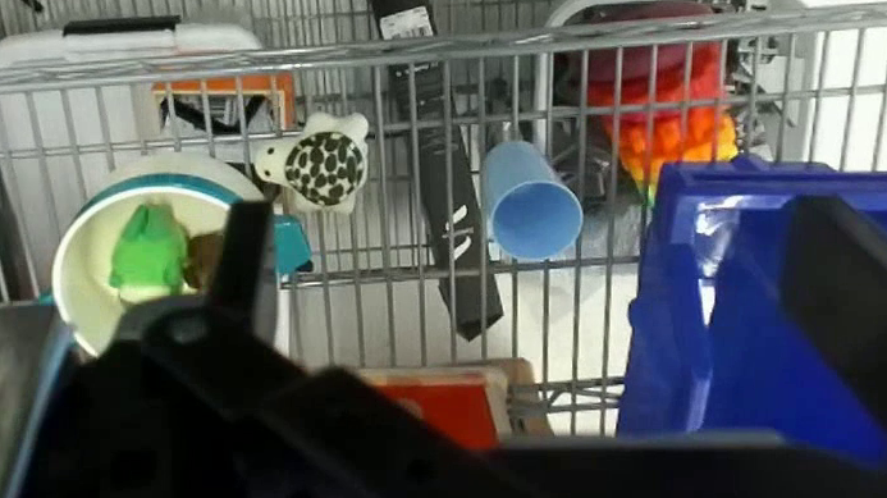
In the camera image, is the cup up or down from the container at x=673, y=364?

Up

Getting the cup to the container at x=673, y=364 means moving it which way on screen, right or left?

Right

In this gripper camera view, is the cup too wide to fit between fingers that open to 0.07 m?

No

